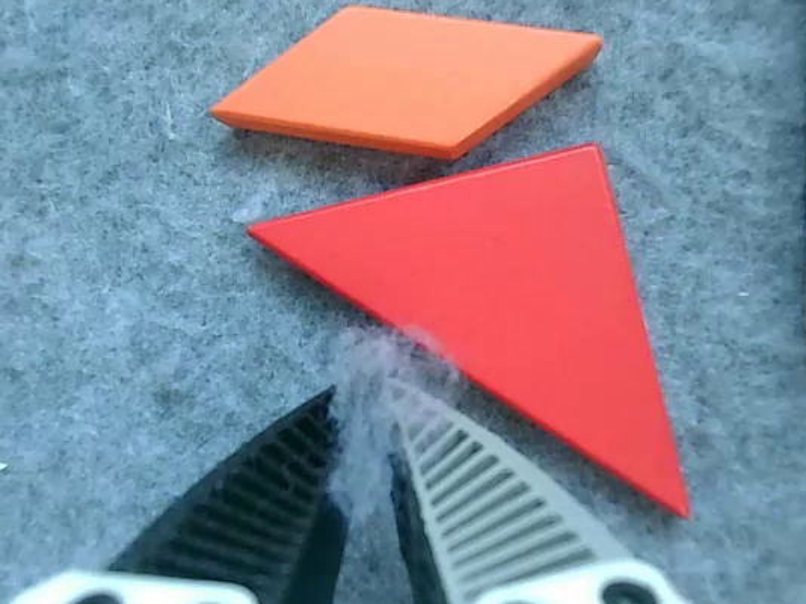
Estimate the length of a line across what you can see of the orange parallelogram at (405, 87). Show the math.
True size ≈ 2.6 cm
Endpoints: (398, 152), (415, 12)
Apparent size = √((415 − 398)² + (152 − 12)²) = 141 px
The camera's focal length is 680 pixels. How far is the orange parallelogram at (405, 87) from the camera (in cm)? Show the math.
Distance = focal length × true size / apparent size = 680 × 2.6 / 141 = 12.5 cm
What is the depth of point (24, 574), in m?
0.140
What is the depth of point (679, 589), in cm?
12.2
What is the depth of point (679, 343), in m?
0.125
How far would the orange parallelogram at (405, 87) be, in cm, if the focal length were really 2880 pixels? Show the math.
Distance = focal length × true size / apparent size = 2880 × 2.6 / 141 = 53.1 cm
